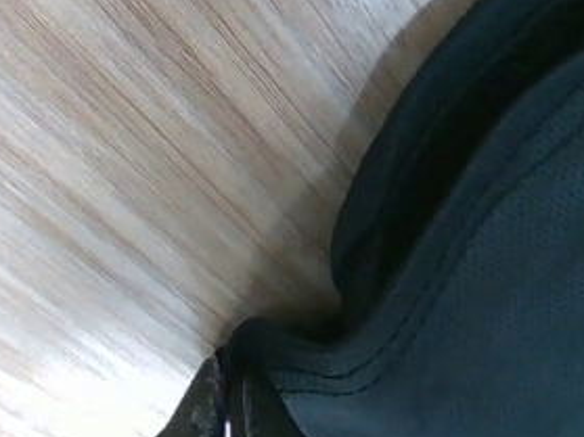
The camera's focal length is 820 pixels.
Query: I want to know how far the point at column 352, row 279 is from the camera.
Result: That's 135 millimetres.
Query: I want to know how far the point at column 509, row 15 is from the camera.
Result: That's 106 millimetres.
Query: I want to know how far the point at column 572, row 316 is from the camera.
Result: That's 148 millimetres.
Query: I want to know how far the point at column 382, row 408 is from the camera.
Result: That's 160 millimetres.
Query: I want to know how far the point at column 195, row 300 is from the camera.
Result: That's 136 millimetres.
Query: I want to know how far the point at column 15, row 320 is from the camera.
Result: That's 135 millimetres.
